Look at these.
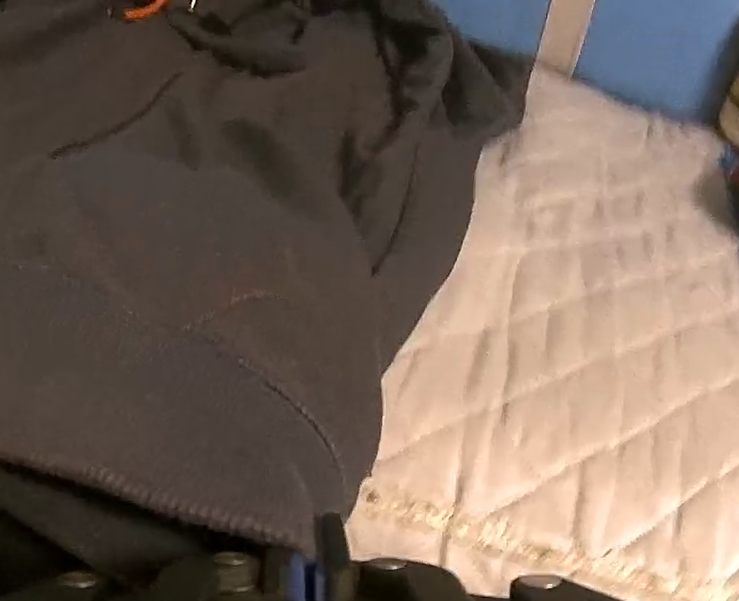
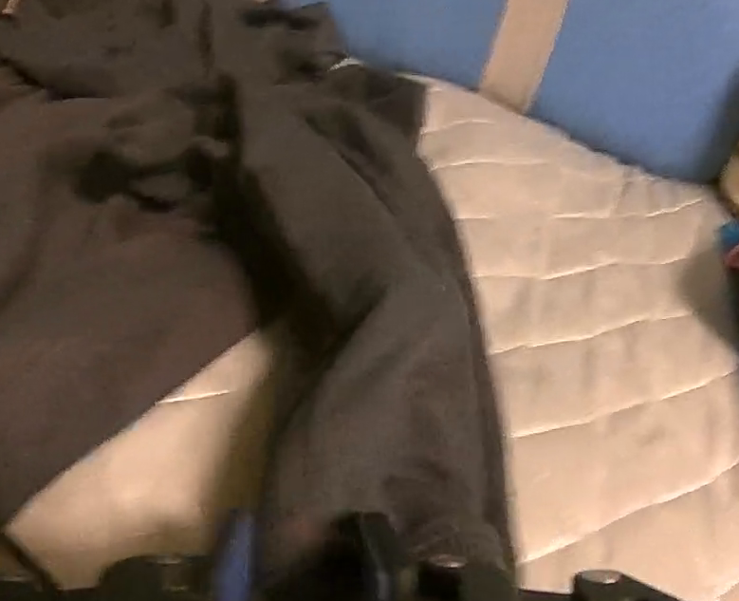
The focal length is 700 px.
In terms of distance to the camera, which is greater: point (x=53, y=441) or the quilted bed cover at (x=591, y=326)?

The quilted bed cover at (x=591, y=326).

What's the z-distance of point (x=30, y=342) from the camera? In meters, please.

~0.223 metres.

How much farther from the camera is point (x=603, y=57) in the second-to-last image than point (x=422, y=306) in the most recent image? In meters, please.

0.453 metres.

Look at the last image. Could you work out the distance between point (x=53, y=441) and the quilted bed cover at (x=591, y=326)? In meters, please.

~0.257 metres.

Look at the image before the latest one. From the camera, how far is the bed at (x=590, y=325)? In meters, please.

~0.402 metres.

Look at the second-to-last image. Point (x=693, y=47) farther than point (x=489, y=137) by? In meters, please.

~0.104 metres.

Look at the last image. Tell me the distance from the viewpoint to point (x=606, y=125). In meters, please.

~0.522 metres.

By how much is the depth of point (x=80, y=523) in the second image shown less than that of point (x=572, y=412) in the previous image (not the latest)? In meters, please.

0.154 metres.

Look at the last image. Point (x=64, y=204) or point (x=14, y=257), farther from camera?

Point (x=64, y=204).

